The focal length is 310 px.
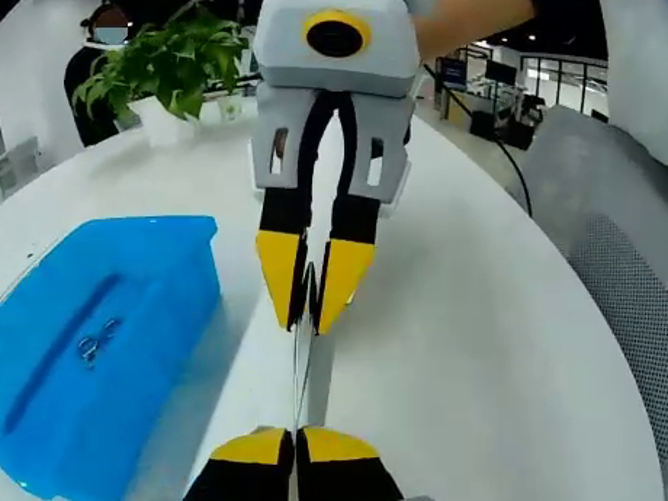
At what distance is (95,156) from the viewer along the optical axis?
2.205ft

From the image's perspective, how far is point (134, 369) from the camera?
98 mm

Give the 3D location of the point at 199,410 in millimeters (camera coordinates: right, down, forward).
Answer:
(-62, 74, 120)

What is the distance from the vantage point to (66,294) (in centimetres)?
15.1

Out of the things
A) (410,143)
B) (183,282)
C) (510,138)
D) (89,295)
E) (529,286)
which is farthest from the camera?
(510,138)

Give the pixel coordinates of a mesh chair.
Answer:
(648, 318)

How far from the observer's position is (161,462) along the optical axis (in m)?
0.094

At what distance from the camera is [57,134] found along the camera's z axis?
1768 mm

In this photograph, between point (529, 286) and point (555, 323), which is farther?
point (529, 286)

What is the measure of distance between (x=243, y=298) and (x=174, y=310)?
58mm

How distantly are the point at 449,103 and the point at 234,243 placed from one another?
6.205 meters

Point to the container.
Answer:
(39, 405)

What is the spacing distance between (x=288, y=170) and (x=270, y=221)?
2.7cm

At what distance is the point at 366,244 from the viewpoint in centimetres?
14.0

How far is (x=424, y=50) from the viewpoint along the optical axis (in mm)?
181

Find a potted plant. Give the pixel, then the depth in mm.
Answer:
[170,63], 455 mm

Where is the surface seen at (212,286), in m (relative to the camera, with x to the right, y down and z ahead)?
(-0.073, 0.021, 0.175)

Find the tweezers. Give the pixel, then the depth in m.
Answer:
(299, 368), 0.146 m

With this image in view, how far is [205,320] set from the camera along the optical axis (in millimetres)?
167

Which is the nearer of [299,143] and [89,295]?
[299,143]

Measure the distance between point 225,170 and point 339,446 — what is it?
1.313 feet
